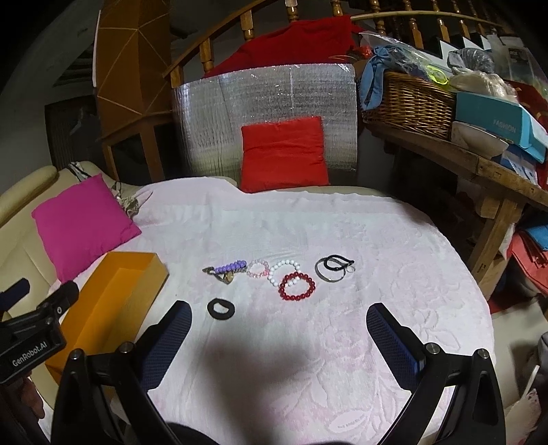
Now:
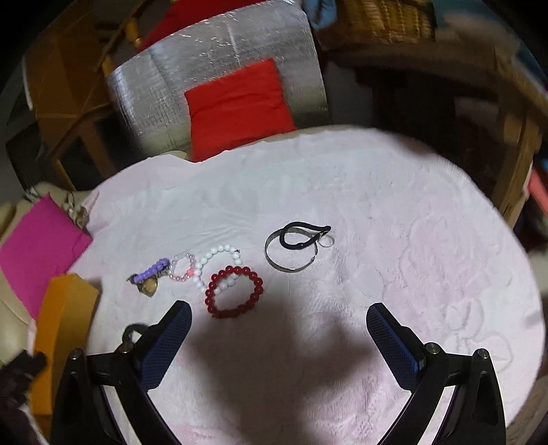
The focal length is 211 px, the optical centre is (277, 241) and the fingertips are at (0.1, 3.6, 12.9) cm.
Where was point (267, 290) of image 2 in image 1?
[316, 289]
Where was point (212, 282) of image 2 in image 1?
[285, 279]
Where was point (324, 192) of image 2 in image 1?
[351, 240]
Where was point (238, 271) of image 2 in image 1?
[300, 276]
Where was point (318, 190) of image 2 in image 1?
[347, 238]
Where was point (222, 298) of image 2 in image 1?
[289, 289]
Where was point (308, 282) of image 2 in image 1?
[340, 288]
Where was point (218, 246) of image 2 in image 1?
[285, 260]
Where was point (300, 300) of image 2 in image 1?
[335, 296]
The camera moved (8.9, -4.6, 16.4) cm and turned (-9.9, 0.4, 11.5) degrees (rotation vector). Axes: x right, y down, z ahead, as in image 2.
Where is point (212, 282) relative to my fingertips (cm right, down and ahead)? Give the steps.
In image 1: (285, 279)
Lens distortion: small
Corrected for the turn = (285, 279) rotated by (9.9, -0.4, -11.5) degrees = (287, 240)
Shift in x = 287 - 212 = 75 px
Pixels from centre = 287 - 277 = 10 px
Depth = (focal length × move right - pixels from centre × move ahead) / shift = (211 × 8.9 - 10 × 16.4) / 75 = (1877.9 - 164) / 75 = 1713.9 / 75 = 22.9 cm
Right of the camera ≈ -7.3 cm
Down from the camera ≈ 4.7 cm
Offset = (right, down, depth) - fingertips = (-7.3, 4.7, 22.9) - (0.1, 3.6, 12.9) = (-7.4, 1.1, 10.0) cm
Between the fingers? no
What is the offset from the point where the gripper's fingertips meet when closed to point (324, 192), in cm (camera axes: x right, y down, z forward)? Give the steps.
In image 1: (351, 240)
Lens distortion: too large to triangulate
Depth ≈ 30.8 cm
Right of the camera ≈ 7.1 cm
Down from the camera ≈ -7.5 cm
Offset = (right, down, depth) - fingertips = (7.1, -7.5, 30.8) - (0.1, 3.6, 12.9) = (7.0, -11.1, 17.9) cm
Between the fingers? no
